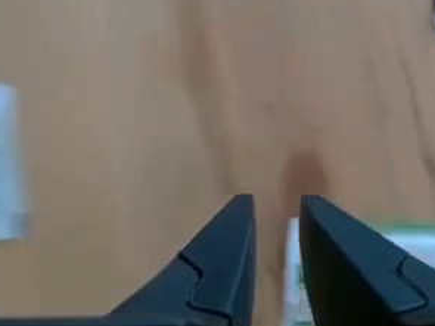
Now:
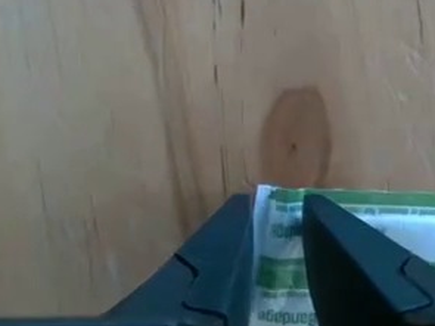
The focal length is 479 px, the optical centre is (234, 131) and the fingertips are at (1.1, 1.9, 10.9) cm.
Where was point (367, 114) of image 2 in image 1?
[349, 167]
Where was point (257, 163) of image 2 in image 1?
[281, 203]
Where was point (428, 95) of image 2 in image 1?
[386, 153]
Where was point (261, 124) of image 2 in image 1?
[281, 176]
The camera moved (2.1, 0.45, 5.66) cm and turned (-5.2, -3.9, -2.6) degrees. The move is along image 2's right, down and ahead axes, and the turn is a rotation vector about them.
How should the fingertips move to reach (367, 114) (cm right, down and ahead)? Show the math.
In image 1: (349, 167)
Lens distortion: small
Without the rotation = (349, 167) rotated by (5.2, 3.9, 2.6) degrees = (383, 130)
Disparity in x = 383 - 367 = 16 px
Pixels from centre = 383 - 234 = 149 px
Depth = (focal length · move right - pixels from centre · move ahead) / disparity = (479 · 2.1 - 149 · 5.66) / 16 = (1005.9 - 843.34) / 16 = 162.56 / 16 = 10.2 cm
Right of the camera = (x - centre x) · depth / focal length = (367 - 234) · 10.2 / 479 = 2.8 cm
Down from the camera = (y - centre y) · depth / focal length = (114 - 131) · 10.2 / 479 = -0.4 cm
Offset = (right, down, depth) - fingertips = (2.8, -0.4, 10.2) - (1.1, 1.9, 10.9) = (1.7, -2.3, -0.7) cm
Would the fingertips close on that exact spot? no
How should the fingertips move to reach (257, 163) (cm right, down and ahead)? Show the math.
In image 1: (281, 203)
Lens distortion: small
Without the rotation = (281, 203) rotated by (5.2, 3.9, 2.6) degrees = (311, 162)
Disparity in x = 311 - 257 = 54 px
Pixels from centre = 311 - 234 = 77 px
Depth = (focal length · move right - pixels from centre · move ahead) / disparity = (479 · 2.1 - 77 · 5.66) / 54 = (1005.9 - 435.82) / 54 = 570.08 / 54 = 10.6 cm
Right of the camera = (x - centre x) · depth / focal length = (257 - 234) · 10.6 / 479 = 0.5 cm
Down from the camera = (y - centre y) · depth / focal length = (163 - 131) · 10.6 / 479 = 0.7 cm
Offset = (right, down, depth) - fingertips = (0.5, 0.7, 10.6) - (1.1, 1.9, 10.9) = (-0.6, -1.2, -0.3) cm
Would the fingertips close on that exact spot? maybe
